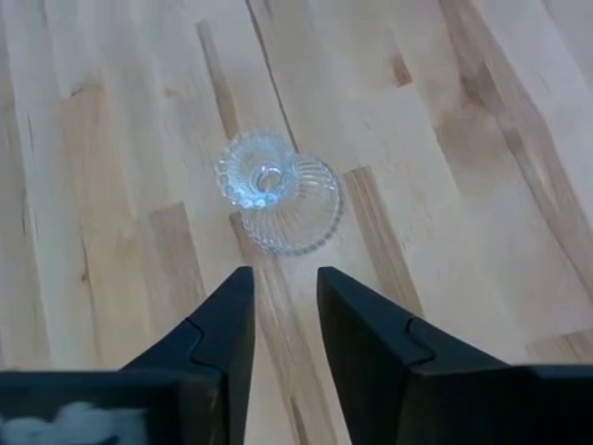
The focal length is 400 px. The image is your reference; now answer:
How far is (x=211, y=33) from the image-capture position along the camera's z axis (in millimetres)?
303

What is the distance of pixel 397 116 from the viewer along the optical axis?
26.8 cm

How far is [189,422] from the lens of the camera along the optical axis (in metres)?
0.035

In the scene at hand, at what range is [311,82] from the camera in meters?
0.282

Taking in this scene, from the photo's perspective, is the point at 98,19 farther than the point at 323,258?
Yes

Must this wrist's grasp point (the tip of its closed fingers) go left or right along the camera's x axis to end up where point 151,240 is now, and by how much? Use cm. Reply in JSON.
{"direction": "left", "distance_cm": 10.5}

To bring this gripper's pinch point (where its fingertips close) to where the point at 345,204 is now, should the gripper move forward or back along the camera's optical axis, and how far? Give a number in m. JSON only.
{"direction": "forward", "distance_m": 0.155}

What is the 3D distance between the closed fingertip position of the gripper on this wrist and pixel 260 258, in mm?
160

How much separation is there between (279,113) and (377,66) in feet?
0.237

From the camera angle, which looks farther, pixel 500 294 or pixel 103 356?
pixel 103 356

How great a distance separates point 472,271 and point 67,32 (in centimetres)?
37.0

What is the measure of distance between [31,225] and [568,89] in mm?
388

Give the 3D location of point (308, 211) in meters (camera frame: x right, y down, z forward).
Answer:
(0.007, -0.007, 0.268)

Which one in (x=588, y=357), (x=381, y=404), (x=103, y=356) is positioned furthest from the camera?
(x=103, y=356)

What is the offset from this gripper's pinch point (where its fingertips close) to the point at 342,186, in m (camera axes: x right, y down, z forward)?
(0.030, -0.042, 0.157)

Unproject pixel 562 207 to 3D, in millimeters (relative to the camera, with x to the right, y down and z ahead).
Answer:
(151, -9, 244)

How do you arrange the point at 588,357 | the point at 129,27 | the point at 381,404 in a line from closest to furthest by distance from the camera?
the point at 381,404 < the point at 588,357 < the point at 129,27

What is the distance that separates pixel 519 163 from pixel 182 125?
0.739ft

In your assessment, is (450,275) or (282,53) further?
(282,53)

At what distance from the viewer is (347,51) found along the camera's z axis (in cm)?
28.2

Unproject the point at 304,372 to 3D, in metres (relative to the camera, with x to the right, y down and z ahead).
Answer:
(0.004, 0.093, 0.252)

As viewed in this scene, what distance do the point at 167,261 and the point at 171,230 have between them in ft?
0.073

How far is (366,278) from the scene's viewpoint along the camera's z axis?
0.837 ft

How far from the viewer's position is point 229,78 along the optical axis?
295 millimetres

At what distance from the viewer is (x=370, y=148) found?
268mm

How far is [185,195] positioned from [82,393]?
0.263m

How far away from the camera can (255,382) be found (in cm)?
25.6
